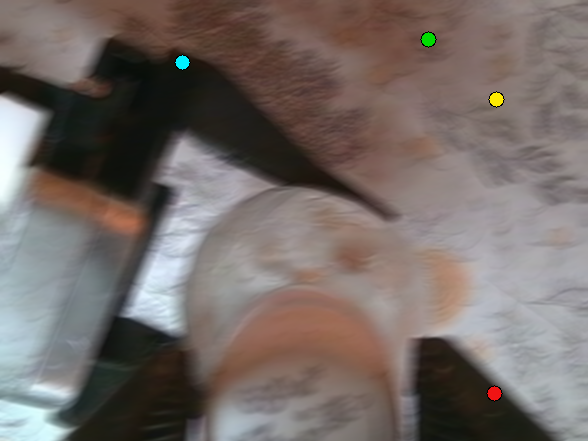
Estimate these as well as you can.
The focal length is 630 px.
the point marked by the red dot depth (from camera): 2.9 in.
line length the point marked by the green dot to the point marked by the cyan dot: 8.2 in.
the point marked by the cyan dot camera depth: 6.8 in.
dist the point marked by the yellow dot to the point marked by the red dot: 11.7 in.
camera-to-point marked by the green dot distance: 13.5 in.
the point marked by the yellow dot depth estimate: 13.5 in.
